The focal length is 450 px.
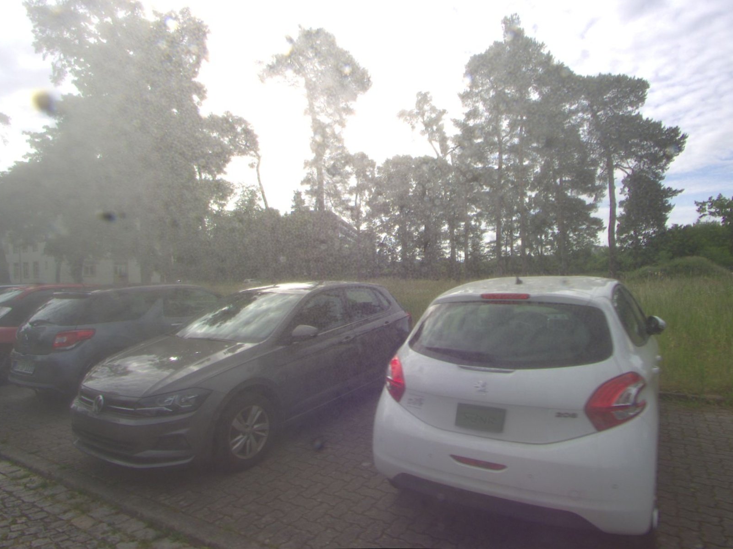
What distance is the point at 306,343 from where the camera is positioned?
4.40 metres

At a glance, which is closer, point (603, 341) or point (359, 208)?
point (603, 341)

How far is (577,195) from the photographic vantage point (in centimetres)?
4531

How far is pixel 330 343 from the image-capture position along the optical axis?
4591mm

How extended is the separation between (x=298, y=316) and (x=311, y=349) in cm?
34

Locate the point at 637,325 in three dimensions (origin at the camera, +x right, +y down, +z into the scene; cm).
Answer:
(192, 35, 311)

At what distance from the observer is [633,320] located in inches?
121

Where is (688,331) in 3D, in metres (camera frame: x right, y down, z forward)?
(6.07, 1.02, 8.23)

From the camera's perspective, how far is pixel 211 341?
14.0 feet

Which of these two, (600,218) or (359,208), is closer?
(600,218)

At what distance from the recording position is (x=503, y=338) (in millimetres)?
2782

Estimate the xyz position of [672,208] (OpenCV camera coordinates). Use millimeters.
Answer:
(26707, -5517, 38371)

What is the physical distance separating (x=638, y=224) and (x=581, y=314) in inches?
1780

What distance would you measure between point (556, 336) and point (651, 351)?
0.85 meters

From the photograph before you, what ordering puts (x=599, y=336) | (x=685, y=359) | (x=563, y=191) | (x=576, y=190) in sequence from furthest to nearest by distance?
1. (x=576, y=190)
2. (x=563, y=191)
3. (x=685, y=359)
4. (x=599, y=336)

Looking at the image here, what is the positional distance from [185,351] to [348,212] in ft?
185

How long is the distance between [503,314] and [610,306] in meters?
0.62

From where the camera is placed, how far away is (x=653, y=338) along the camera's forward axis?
12.2ft

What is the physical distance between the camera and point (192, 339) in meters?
4.17

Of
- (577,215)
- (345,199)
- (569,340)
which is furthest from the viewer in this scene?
(345,199)

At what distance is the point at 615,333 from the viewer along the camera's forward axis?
246 cm

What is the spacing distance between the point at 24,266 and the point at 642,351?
80244mm

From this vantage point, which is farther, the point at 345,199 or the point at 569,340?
the point at 345,199
